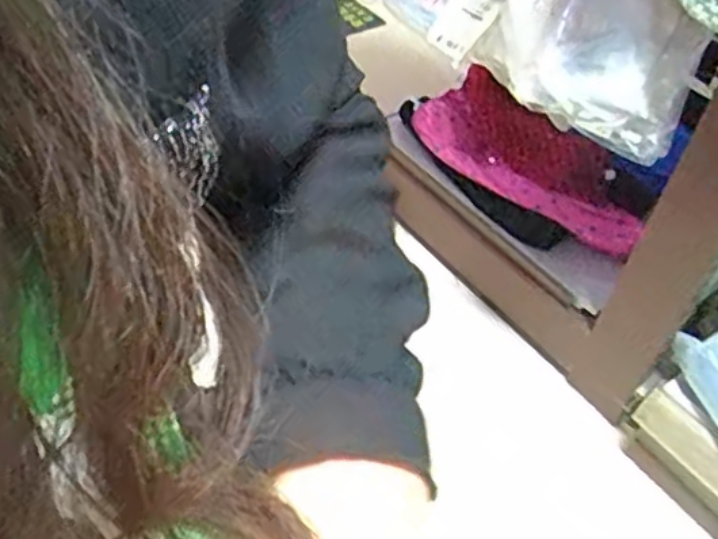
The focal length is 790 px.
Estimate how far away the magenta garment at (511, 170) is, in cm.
113.7
